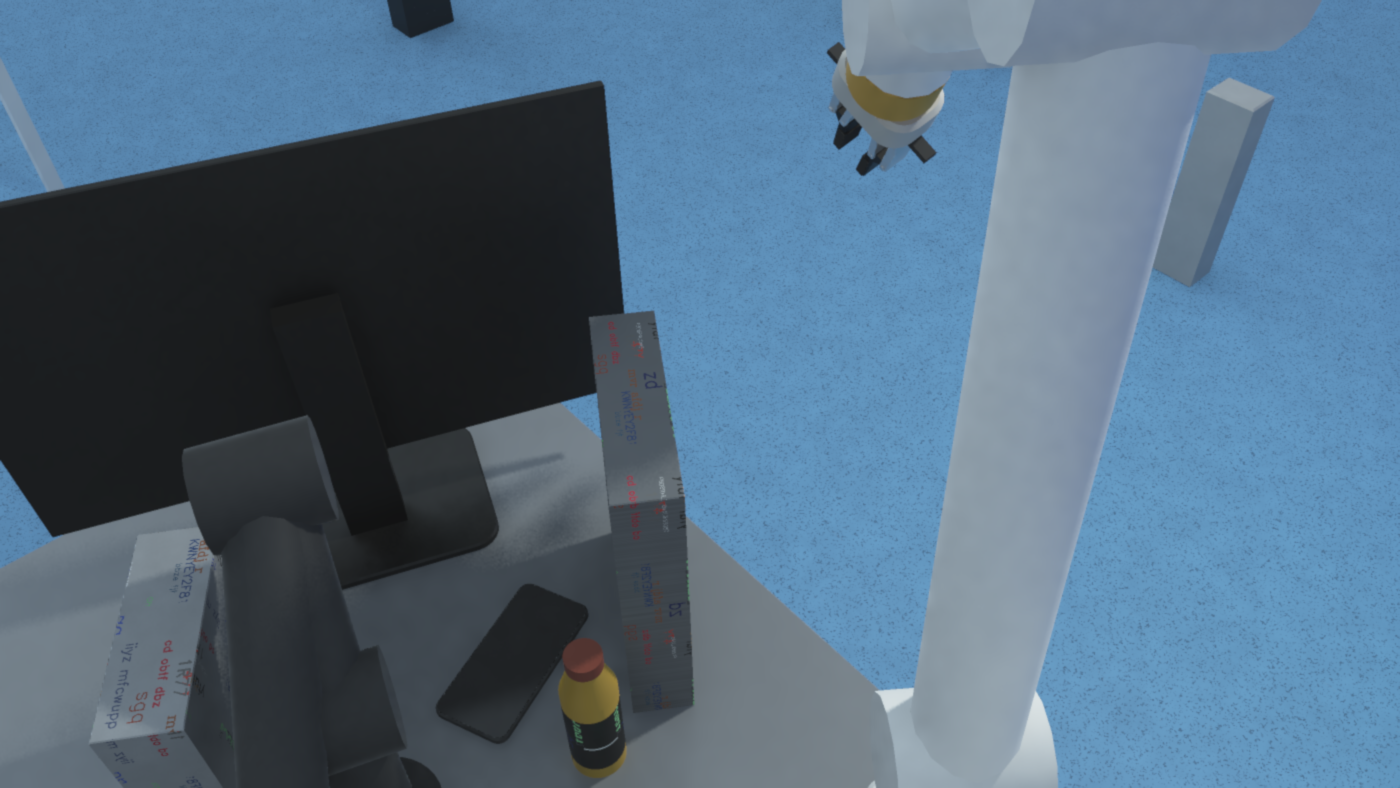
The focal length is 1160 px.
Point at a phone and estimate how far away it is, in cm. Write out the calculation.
Location: (512, 663)
Opposite edges: (467, 729), (557, 594)
Size in pixels = √((557 - 467)² + (729 - 594)²) = 162 px
Physical size ≈ 14.6 cm
Distance from the camera = focal length × physical size / size in pixels = 1160 × 14.6 / 162 = 104.5 cm
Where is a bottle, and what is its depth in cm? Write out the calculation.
Location: (591, 710)
Opposite edges: (562, 712), (620, 703)
Size in pixels = √((620 - 562)² + (712 - 703)²) = 59 px
Physical size ≈ 4.5 cm
Distance from the camera = focal length × physical size / size in pixels = 1160 × 4.5 / 59 = 88.5 cm
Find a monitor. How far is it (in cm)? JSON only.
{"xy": [313, 317], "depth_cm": 93.4}
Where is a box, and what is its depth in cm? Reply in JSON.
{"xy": [168, 671], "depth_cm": 77.9}
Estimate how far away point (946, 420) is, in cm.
237.4
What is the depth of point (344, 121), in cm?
322.8
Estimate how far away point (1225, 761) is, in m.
1.84
